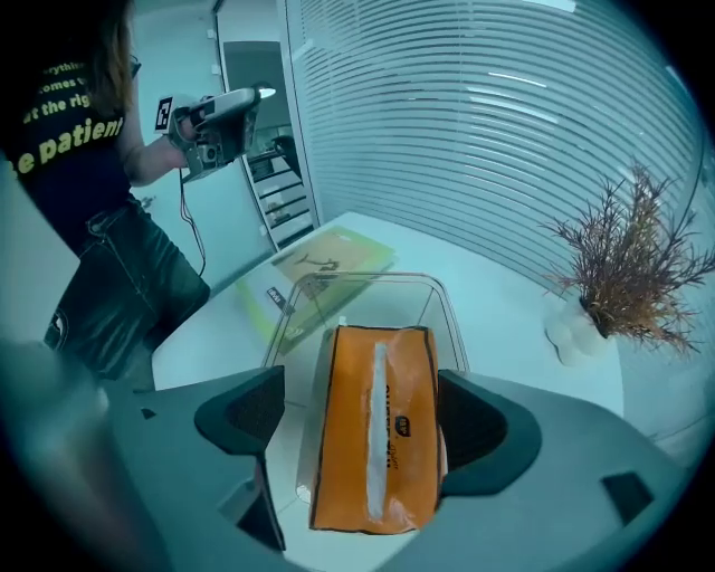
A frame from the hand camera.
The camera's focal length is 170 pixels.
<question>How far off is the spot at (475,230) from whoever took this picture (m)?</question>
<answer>0.380 metres</answer>
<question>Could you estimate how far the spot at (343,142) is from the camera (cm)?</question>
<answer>45.1 centimetres</answer>
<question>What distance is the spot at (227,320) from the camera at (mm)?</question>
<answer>247 millimetres</answer>
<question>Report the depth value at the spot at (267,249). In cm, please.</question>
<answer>136.9 centimetres</answer>
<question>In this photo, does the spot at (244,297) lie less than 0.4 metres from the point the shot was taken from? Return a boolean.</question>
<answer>true</answer>
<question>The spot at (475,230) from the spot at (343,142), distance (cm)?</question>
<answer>48.1 centimetres</answer>
